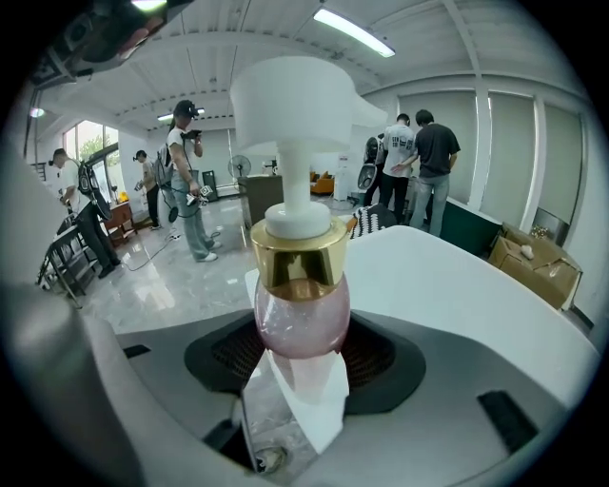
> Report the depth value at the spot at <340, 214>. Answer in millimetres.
2596 mm
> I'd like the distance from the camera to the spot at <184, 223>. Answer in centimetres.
108.4 cm
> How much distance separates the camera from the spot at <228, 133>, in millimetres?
3935 mm
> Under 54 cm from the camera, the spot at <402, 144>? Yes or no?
no
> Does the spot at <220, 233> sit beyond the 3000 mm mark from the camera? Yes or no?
no
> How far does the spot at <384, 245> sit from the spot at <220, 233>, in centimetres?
209.0 cm
